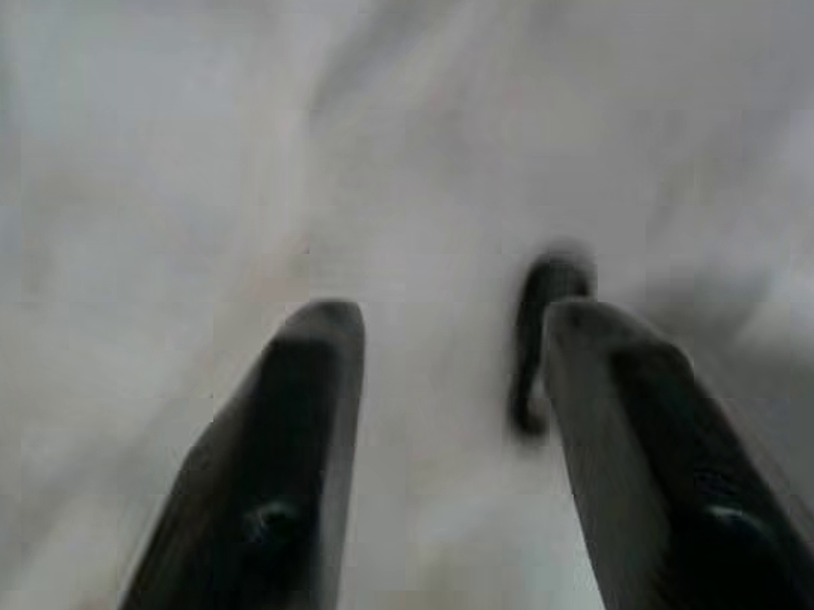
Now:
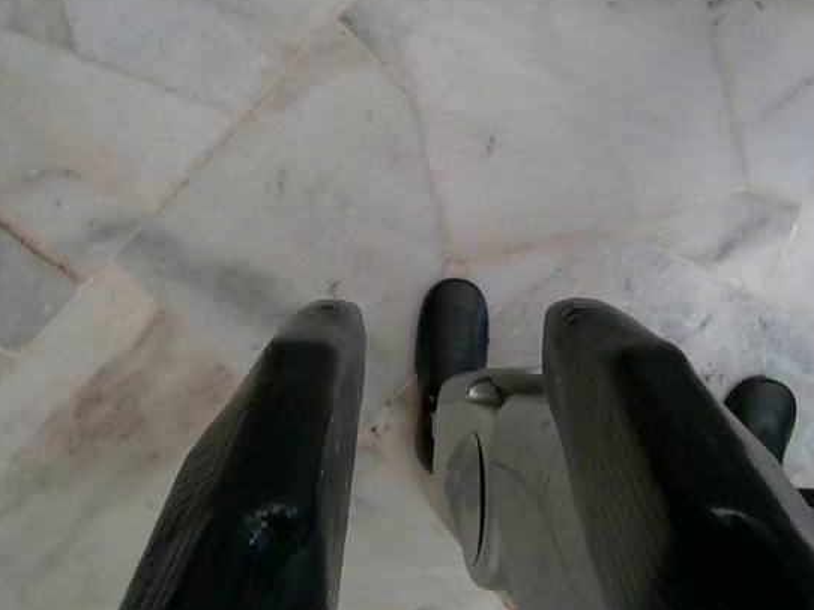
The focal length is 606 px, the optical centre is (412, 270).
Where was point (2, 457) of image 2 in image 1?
out of view
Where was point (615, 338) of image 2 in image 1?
on the gripper
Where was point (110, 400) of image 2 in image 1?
out of view
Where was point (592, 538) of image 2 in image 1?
on the gripper
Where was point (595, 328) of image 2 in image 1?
on the gripper
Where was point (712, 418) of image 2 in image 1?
on the gripper
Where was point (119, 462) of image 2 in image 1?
out of view
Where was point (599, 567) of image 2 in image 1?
on the gripper
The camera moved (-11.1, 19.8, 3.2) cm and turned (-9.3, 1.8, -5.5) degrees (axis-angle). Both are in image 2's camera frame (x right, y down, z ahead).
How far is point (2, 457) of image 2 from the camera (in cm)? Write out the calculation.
Match in image 1: out of view, so can't triangulate
Depth ~ 65.6 cm
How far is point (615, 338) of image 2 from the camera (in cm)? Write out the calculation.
Match in image 1: it moves with the camera, so can't triangulate
Depth ~ 8.0 cm
